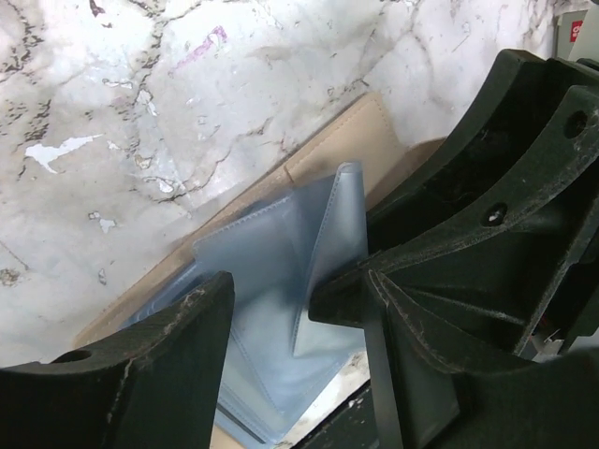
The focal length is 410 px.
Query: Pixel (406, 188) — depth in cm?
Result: 17.1
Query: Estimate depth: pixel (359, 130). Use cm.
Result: 19.2
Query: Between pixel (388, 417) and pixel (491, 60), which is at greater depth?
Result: pixel (491, 60)
